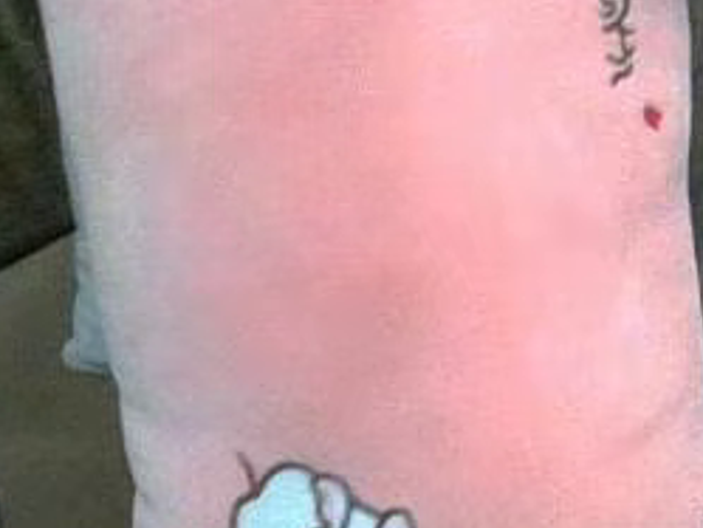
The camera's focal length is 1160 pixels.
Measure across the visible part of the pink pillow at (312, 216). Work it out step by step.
True span ≈ 24.3 cm
Endpoints: (83, 236), (685, 184)
Span in the image = sqrt((685 - 83)^2 + (236 - 184)^2) = 604 px
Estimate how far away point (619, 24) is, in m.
0.434
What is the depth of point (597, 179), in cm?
44.1
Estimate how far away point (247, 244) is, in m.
0.437
